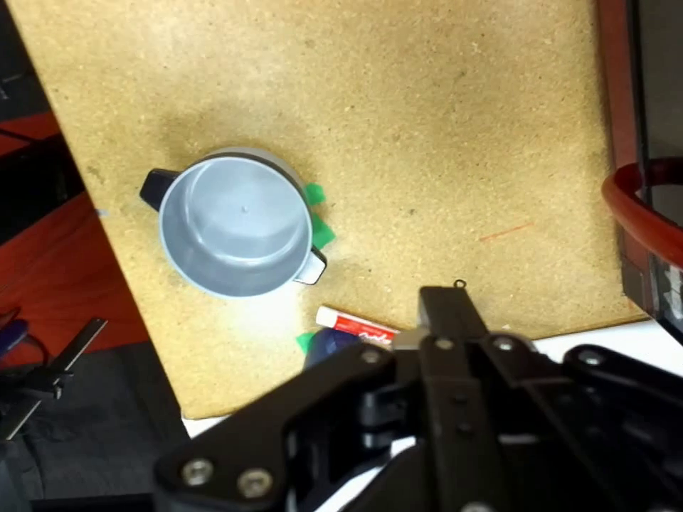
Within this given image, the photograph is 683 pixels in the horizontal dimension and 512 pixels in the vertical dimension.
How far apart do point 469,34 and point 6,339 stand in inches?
22.60

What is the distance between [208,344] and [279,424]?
46.2 cm

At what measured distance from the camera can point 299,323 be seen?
1.742 feet

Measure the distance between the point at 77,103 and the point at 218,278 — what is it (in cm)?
18.4

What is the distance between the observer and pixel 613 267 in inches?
20.39

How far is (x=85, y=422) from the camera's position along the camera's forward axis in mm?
1556

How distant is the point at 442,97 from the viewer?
0.44 meters

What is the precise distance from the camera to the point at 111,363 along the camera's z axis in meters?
1.48

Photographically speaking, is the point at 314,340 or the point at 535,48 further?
the point at 314,340

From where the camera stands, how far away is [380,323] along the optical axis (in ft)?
1.75

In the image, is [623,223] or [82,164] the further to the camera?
[82,164]

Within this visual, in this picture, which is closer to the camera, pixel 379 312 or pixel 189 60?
pixel 189 60

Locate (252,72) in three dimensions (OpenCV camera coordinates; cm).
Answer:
(-7.2, -15.0, 43.0)

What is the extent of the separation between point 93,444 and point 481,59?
161.5 cm

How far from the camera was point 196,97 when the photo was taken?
437mm

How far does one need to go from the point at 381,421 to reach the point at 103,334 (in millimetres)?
1479

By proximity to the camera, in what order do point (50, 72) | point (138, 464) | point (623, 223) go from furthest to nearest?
point (138, 464), point (50, 72), point (623, 223)

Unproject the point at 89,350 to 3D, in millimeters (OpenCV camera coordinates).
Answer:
(-693, 263, 1456)

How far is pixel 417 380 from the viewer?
121 mm

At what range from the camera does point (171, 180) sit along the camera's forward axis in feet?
1.34

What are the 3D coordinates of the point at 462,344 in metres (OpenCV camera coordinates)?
(0.030, 0.022, 0.128)

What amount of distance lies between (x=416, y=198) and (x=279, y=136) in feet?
0.44

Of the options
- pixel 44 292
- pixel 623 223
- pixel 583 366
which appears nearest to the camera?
pixel 583 366
